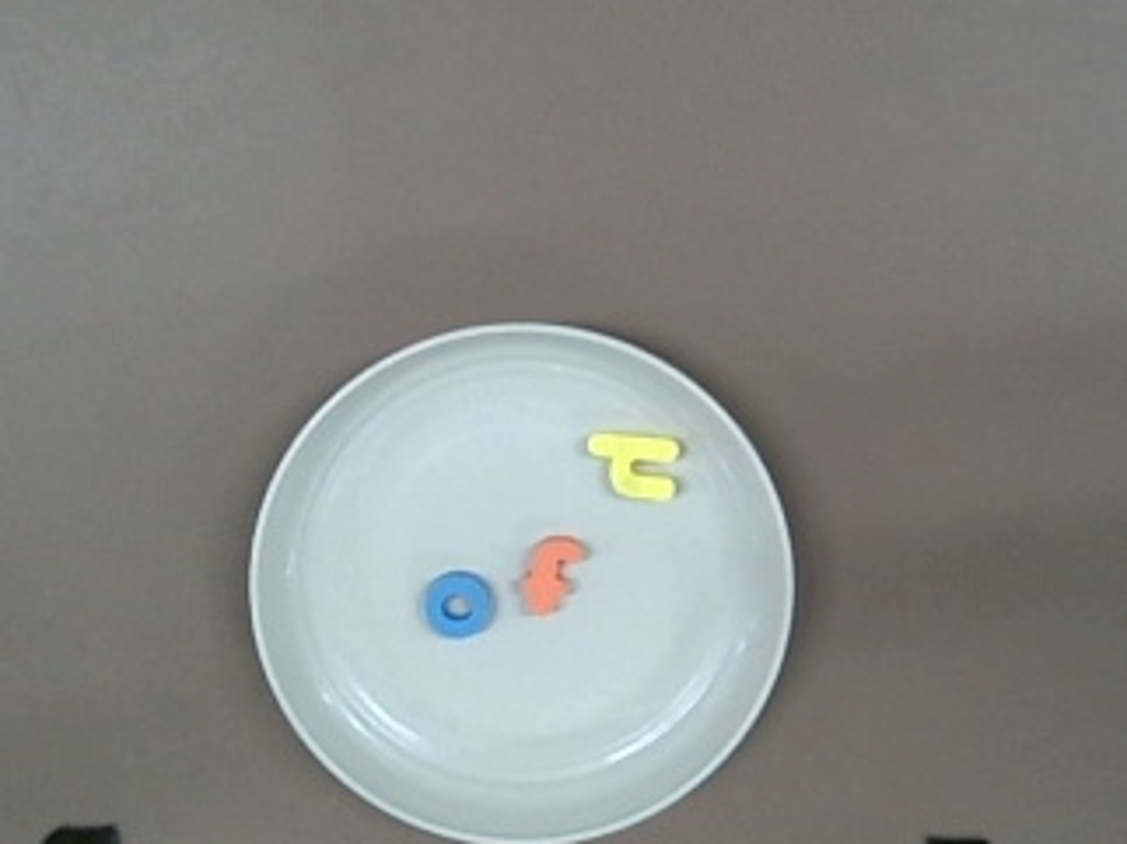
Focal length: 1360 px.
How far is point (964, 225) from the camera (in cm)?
50.1
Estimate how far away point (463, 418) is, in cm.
50.4
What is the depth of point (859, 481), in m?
0.515
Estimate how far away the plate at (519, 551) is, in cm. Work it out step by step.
True size ≈ 19.8 cm
Edges: (334, 397), (710, 773)
Size in the image = √((710 − 334)² + (773 − 397)²) = 532 px
Distance = focal length × true size / size in the image = 1360 × 19.8 / 532 = 50.6 cm
